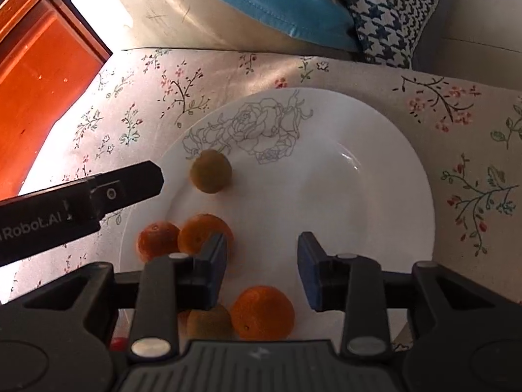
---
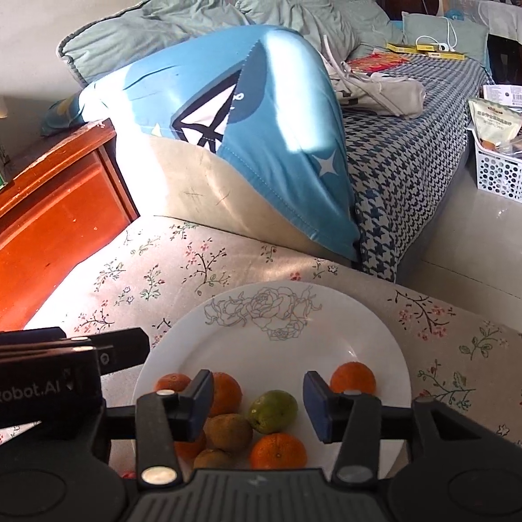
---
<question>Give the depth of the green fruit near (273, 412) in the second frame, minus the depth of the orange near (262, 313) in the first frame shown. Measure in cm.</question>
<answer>3.4 centimetres.</answer>
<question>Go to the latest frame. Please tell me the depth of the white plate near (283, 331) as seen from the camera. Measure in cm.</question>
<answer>26.5 centimetres.</answer>
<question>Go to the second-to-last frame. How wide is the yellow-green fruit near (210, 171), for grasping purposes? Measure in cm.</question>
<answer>2.8 centimetres.</answer>
